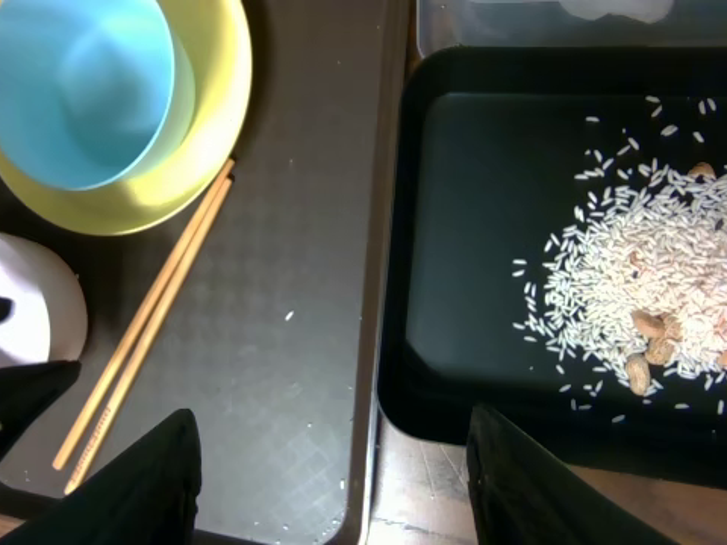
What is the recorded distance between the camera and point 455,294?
27.3cm

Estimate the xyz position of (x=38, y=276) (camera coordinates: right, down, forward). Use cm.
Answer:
(-18.2, 0.2, 26.1)

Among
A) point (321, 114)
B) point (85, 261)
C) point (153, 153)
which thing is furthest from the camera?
point (85, 261)

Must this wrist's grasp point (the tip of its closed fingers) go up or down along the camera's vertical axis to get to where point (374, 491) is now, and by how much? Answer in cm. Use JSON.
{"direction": "down", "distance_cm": 9.5}

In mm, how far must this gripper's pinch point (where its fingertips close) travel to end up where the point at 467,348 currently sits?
191

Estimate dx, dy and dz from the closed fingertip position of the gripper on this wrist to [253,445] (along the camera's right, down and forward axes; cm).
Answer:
(-6.0, 7.2, 20.3)

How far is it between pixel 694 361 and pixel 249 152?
25.9 cm

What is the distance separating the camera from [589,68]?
0.235 metres

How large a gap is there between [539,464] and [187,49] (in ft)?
0.937

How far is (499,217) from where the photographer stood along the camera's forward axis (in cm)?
26.6

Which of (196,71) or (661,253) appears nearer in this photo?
(661,253)

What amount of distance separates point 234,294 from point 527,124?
18.8 centimetres

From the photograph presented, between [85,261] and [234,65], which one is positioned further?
[85,261]

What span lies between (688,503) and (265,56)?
331 mm

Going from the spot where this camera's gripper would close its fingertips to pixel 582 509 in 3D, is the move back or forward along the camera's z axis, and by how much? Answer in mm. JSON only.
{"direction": "back", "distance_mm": 34}

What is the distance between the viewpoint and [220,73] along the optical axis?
273 millimetres

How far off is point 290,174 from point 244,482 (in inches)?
7.51

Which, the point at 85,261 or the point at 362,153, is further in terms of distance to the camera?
the point at 85,261

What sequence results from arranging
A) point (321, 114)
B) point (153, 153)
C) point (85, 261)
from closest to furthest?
point (153, 153), point (321, 114), point (85, 261)

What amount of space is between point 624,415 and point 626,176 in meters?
0.123

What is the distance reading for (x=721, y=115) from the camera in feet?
0.807

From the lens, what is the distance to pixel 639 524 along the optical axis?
0.058 metres

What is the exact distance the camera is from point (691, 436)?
0.260 metres

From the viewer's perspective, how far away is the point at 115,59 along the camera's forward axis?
28.6cm

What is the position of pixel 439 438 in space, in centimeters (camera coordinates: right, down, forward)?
(3.8, 8.2, 24.8)

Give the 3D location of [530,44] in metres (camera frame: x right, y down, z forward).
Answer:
(0.084, -0.115, 0.254)

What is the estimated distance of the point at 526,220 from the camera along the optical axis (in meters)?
0.264
